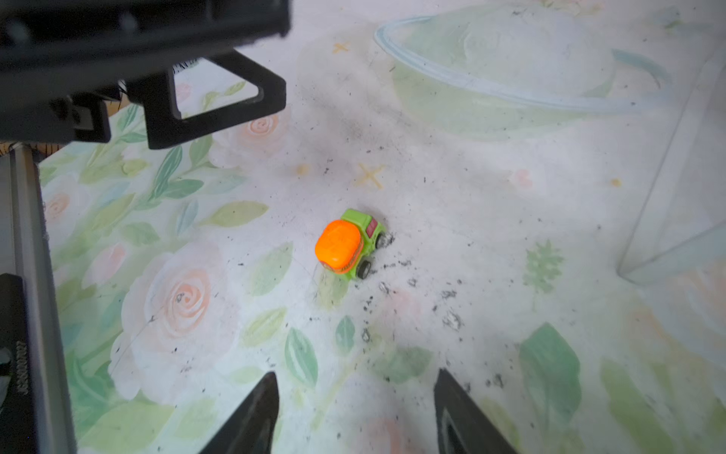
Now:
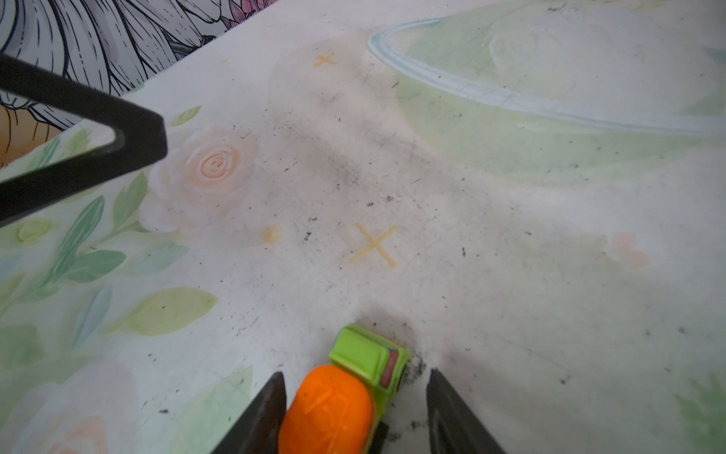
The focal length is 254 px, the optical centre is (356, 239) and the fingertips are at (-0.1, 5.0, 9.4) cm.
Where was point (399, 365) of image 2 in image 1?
[378, 229]
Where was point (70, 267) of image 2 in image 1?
[165, 189]
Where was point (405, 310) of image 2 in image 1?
[385, 211]
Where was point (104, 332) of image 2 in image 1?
[196, 225]
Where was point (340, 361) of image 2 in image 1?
[345, 218]
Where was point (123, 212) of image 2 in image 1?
[197, 155]
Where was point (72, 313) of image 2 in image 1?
[172, 215]
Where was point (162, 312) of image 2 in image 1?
[233, 214]
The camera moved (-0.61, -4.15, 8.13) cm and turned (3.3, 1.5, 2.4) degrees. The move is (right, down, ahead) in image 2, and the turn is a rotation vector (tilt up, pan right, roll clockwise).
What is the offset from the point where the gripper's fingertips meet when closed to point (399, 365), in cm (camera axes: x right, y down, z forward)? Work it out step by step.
In image 1: (378, 229)
Lens distortion: small, but non-square pixels can throw off triangulation
Depth by eye ≈ 9.7 cm
Right of the camera ≈ 1.7 cm
Down from the camera ≈ 4.5 cm
Offset = (right, down, depth) - fingertips = (1.7, 4.5, 9.7) - (-0.1, 5.0, 9.4) = (1.8, -0.5, 0.3) cm
Between the fingers? yes
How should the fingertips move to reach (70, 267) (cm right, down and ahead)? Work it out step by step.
In image 1: (165, 189)
Lens distortion: small
Without the rotation = (165, 189) rotated by (-3.3, -1.5, -2.4) degrees = (154, 211)
Parallax in x = 154 - 70 = 84 px
Pixels from centre = 154 - 356 = -202 px
Depth = (focal length * move right - pixels from centre * move ahead) / parallax = (254 * (-0.61) - (-202) * 8.13) / 84 = (-154.94 - (-1642.26)) / 84 = 1487.32 / 84 = 17.7 cm
Right of the camera ≈ -20.0 cm
Down from the camera ≈ 1.7 cm
Offset = (right, down, depth) - fingertips = (-20.0, 1.7, 17.7) - (-0.1, 5.0, 9.4) = (-19.9, -3.3, 8.3) cm
Between the fingers? no
